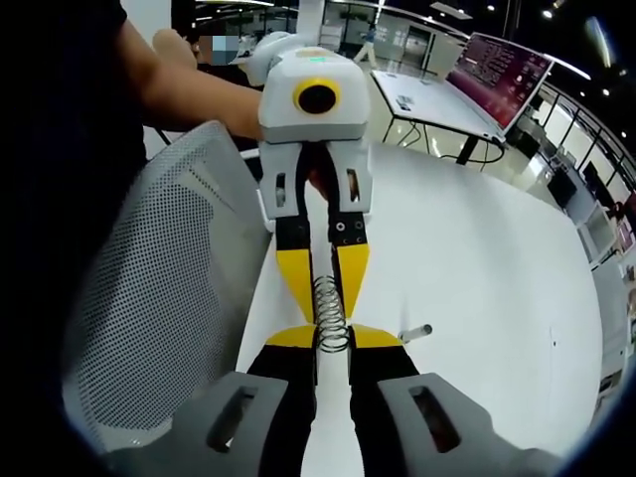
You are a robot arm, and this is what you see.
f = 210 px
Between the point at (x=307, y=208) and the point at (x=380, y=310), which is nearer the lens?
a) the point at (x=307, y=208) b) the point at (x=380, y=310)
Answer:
b)
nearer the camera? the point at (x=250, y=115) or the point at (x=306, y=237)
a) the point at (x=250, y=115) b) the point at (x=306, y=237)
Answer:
b)
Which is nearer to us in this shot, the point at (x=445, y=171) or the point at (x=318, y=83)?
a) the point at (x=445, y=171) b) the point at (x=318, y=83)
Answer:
b)
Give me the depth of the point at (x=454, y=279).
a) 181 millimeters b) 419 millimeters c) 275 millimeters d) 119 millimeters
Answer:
c)
